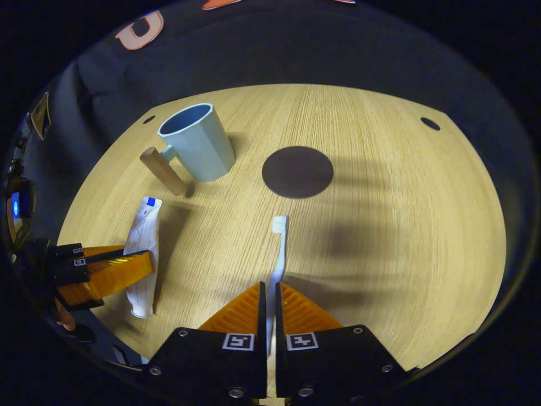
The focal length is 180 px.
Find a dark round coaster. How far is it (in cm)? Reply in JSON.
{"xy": [298, 167], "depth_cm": 21.2}
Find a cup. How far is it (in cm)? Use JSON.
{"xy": [190, 131], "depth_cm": 16.0}
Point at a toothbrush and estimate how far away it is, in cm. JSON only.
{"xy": [280, 219], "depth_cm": 18.3}
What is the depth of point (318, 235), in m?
0.169
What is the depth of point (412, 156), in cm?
19.2
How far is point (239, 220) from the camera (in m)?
0.192
